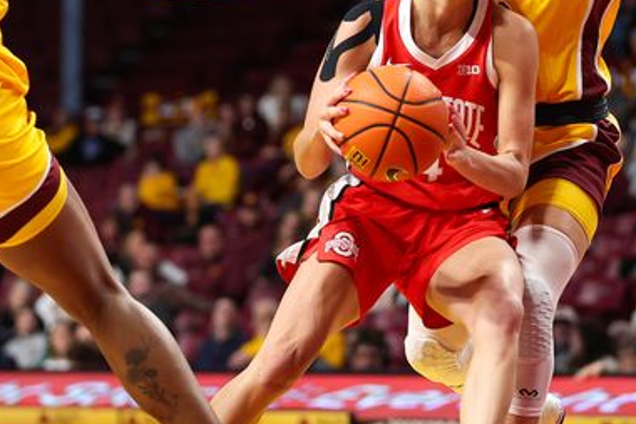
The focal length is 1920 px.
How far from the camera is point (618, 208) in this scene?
1715 cm

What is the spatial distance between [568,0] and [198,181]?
13.9 m

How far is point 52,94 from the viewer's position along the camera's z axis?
2572 centimetres

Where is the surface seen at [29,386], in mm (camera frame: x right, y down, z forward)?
(-2496, 1505, 16794)

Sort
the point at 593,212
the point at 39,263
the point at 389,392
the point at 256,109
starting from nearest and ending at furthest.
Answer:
the point at 39,263, the point at 593,212, the point at 389,392, the point at 256,109

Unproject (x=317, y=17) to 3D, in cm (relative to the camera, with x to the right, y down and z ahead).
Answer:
(-1, -245, 2423)

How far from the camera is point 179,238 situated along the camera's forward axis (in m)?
19.5

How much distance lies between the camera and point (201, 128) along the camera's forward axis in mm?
21345

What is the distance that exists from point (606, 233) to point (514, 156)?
36.5ft

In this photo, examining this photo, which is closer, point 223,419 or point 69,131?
point 223,419

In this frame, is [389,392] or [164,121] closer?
[389,392]

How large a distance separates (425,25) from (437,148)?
2.19 feet

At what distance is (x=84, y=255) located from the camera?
5.28 m

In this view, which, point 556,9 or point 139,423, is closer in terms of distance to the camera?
point 556,9

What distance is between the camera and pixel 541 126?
6.43 m

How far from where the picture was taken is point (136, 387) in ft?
17.6

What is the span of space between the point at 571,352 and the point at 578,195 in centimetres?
847

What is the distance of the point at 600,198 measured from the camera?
21.1ft

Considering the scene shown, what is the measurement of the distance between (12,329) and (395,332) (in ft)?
14.4

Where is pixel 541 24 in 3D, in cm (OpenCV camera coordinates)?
(75, -63, 642)

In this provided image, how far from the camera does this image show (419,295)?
598cm

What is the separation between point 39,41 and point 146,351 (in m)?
22.2

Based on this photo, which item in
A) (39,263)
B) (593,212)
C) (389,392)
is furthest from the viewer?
(389,392)
